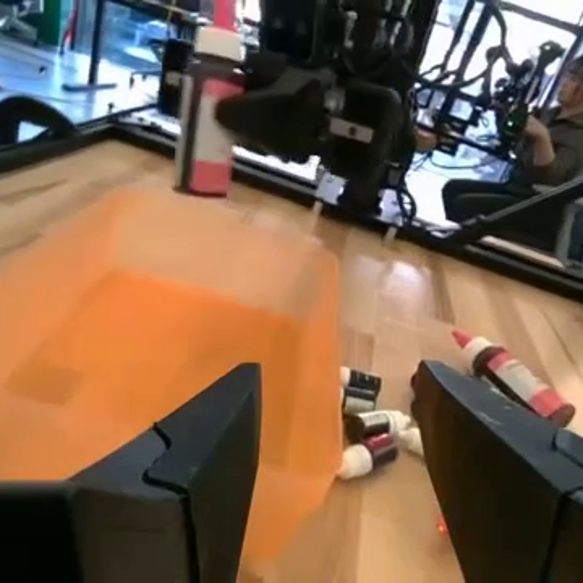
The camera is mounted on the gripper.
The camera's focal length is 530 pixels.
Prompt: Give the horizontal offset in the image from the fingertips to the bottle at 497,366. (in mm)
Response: Roughly 155 mm right.

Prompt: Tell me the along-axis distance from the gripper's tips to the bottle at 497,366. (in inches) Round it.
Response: 11 in along the approach axis.

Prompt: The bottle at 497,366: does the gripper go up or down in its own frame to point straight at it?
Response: Go down.

